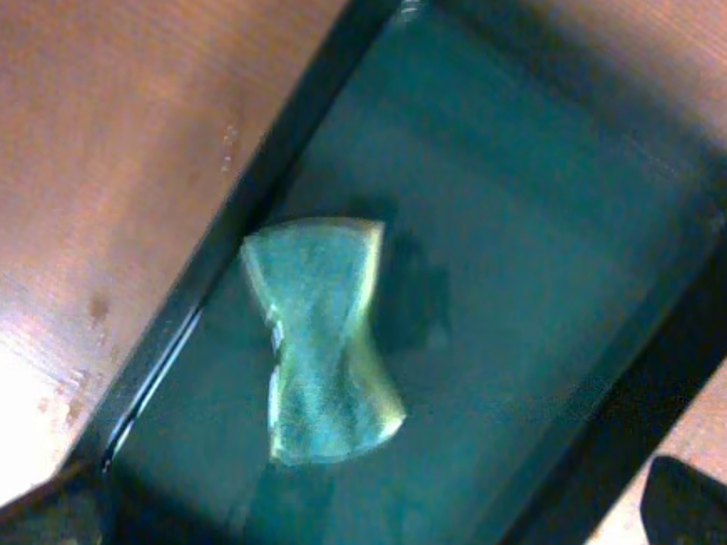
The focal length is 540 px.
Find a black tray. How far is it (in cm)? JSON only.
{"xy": [589, 246], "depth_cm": 23.6}
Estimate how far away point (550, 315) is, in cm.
24.0
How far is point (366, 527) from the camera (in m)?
0.251
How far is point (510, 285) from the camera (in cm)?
23.8
